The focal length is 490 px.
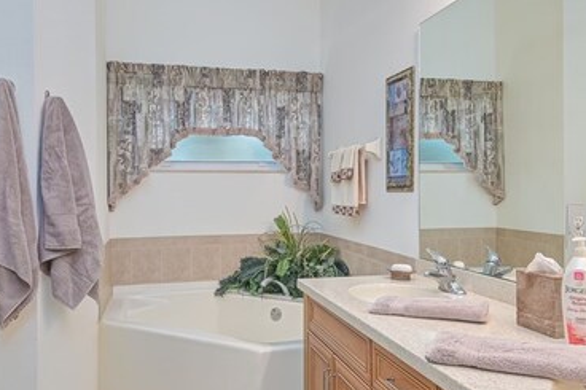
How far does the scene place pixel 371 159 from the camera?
2897mm

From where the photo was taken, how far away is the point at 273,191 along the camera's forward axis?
12.8 ft

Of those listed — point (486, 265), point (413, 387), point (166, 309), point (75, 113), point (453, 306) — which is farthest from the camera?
point (166, 309)

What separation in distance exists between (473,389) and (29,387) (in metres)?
2.02

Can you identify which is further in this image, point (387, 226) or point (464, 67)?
point (387, 226)

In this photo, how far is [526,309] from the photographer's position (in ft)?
4.67

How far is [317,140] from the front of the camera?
385cm

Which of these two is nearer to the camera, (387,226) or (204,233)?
(387,226)

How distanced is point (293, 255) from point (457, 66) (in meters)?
1.87

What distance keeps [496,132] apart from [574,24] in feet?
1.49

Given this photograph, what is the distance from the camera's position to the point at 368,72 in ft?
9.67

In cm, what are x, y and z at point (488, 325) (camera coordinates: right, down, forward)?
(58, 39, 147)

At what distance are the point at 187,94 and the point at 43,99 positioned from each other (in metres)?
1.45

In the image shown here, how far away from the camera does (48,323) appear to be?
2.33 metres

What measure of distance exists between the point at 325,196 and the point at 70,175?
1994mm

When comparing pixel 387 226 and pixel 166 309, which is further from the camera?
pixel 166 309

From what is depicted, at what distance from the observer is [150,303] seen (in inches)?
130

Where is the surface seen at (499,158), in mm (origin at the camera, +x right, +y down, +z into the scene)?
(758, -136, 1797)

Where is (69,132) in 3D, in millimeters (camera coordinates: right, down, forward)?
(-1082, -302, 2387)

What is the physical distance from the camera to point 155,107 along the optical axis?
3.61m

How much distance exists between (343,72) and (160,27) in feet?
4.71

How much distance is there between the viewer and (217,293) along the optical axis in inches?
136

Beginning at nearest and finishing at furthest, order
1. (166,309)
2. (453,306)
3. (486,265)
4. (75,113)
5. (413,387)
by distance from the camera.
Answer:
(413,387) → (453,306) → (486,265) → (75,113) → (166,309)
